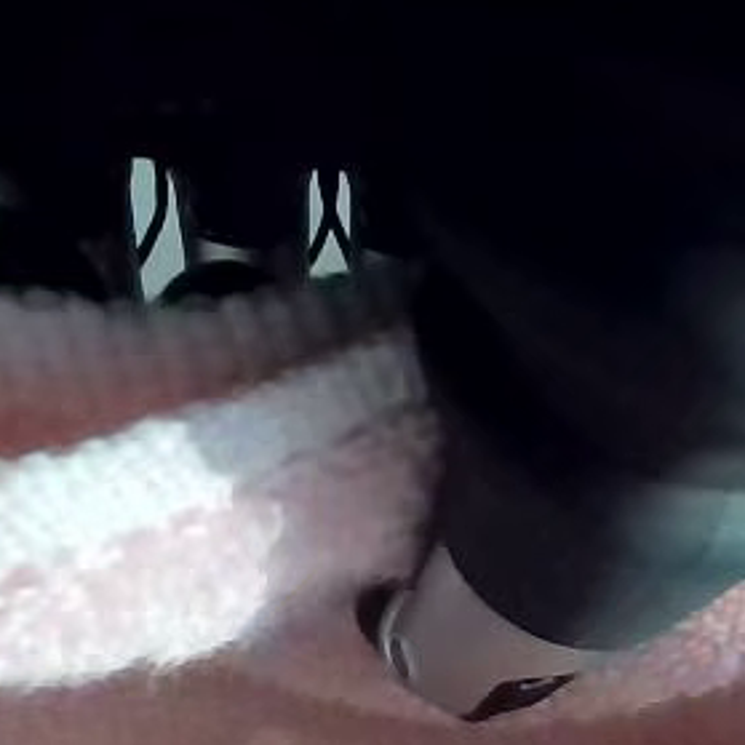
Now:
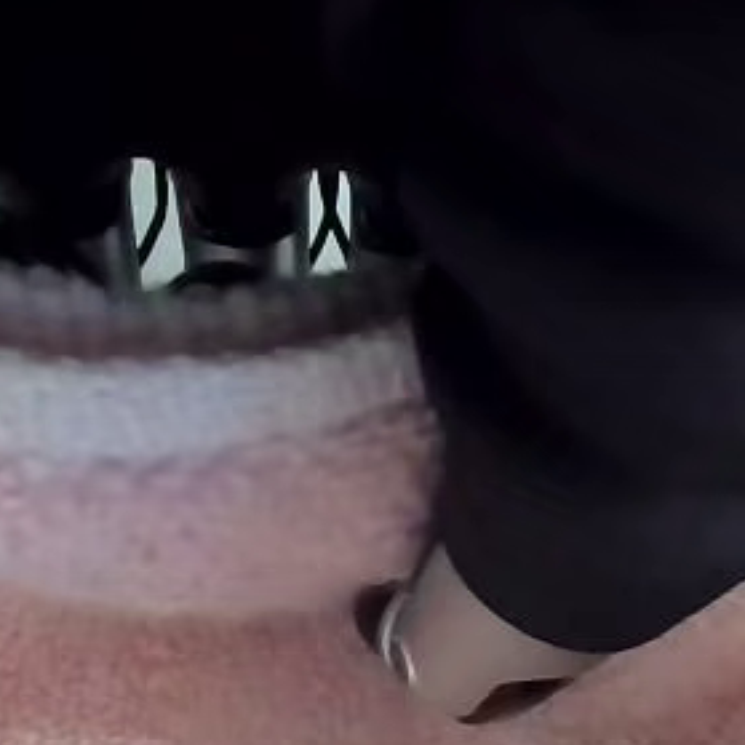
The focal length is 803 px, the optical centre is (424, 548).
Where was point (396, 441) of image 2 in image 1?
moved
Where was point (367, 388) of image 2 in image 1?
moved
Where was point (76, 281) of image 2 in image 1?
moved
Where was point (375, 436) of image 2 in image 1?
moved
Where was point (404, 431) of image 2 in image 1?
moved
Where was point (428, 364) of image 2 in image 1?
on the gripper
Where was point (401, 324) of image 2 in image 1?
on the gripper
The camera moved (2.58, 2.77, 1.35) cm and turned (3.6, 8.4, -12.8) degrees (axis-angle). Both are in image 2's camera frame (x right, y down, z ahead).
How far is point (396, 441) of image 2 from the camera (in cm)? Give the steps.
In image 1: it moved, so can't triangulate
Depth ≈ 10.5 cm
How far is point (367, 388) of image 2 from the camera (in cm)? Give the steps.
In image 1: it moved, so can't triangulate
Depth ≈ 10.3 cm
